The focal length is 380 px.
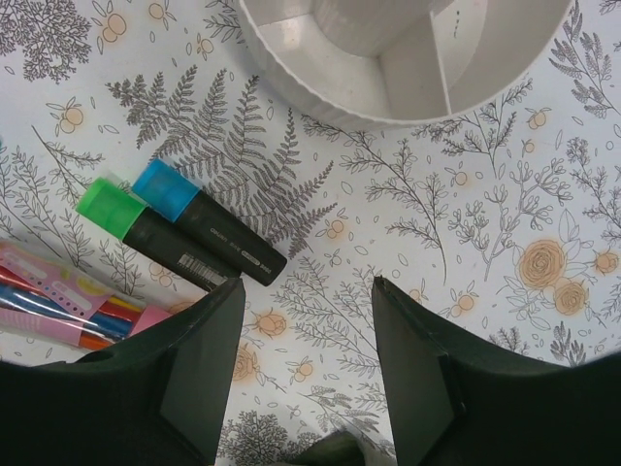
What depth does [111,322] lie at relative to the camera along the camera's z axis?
22.1 centimetres

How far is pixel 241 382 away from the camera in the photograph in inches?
10.96

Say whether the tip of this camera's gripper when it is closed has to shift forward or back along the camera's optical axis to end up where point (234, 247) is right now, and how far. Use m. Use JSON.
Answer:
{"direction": "forward", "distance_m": 0.094}

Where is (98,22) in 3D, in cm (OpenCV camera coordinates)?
(-12.4, -12.5, 22.0)

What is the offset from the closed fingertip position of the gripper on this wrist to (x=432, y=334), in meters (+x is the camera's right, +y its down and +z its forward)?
(0.030, 0.004, -0.061)

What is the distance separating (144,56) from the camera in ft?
0.745

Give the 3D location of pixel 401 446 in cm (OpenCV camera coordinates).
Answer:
(2.4, 5.6, 10.1)

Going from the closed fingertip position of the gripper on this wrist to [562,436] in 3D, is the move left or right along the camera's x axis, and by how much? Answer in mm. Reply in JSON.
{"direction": "right", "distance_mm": 29}

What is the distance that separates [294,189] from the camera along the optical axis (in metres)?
0.255

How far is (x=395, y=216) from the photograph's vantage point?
0.876 feet

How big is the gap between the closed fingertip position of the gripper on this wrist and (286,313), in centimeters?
12.8

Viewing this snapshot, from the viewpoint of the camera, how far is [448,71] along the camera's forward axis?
0.251m

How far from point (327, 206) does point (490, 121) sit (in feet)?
0.418

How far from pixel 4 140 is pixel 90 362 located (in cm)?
22.8

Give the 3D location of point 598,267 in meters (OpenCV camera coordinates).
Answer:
(0.226, 0.024, 0.296)

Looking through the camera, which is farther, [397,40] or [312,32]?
[312,32]

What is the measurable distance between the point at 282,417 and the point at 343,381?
0.054 metres

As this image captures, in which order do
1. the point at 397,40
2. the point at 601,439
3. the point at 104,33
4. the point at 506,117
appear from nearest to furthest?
the point at 601,439 → the point at 397,40 → the point at 104,33 → the point at 506,117

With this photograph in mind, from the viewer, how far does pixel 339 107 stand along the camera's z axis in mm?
154

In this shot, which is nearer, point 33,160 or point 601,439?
point 601,439

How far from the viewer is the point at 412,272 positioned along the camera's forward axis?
0.277 meters

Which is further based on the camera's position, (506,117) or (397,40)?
(506,117)

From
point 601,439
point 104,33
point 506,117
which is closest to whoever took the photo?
point 601,439

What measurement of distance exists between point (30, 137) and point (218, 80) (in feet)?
0.390

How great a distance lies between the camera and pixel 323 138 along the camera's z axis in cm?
25.0

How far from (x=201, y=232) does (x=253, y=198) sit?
1.61 inches

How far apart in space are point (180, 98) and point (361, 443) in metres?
0.272
